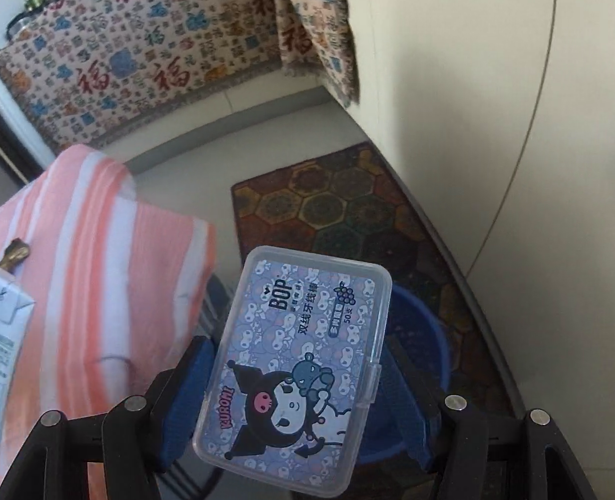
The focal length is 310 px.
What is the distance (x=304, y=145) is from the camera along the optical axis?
1.019m

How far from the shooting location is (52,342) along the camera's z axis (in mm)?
195

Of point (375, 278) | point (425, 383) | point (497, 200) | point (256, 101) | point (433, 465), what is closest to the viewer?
point (433, 465)

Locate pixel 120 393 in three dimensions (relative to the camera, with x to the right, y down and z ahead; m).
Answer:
(-0.146, 0.112, 0.190)

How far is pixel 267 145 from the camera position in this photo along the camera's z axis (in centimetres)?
105.5

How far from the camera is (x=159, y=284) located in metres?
0.299

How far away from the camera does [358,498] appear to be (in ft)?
1.459

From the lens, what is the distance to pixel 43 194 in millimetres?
342

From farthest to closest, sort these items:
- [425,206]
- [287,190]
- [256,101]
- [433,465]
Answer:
[256,101] → [287,190] → [425,206] → [433,465]

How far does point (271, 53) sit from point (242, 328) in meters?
1.038

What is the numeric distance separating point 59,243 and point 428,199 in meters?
0.651

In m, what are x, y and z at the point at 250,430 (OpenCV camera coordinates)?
(-0.020, 0.067, 0.099)

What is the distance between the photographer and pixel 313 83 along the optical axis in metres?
1.035

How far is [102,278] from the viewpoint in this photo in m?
0.229

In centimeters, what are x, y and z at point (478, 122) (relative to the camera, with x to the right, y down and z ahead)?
(24.1, -18.0, 35.8)

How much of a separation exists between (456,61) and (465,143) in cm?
13.0

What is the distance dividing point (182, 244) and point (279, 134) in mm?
839

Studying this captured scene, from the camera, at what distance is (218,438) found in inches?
3.82

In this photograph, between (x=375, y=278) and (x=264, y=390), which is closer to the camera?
(x=264, y=390)

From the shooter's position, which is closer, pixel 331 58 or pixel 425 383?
pixel 425 383

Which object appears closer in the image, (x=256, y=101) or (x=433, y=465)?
(x=433, y=465)

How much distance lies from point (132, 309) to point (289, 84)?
40.15 inches

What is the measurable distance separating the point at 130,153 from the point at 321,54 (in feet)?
2.576
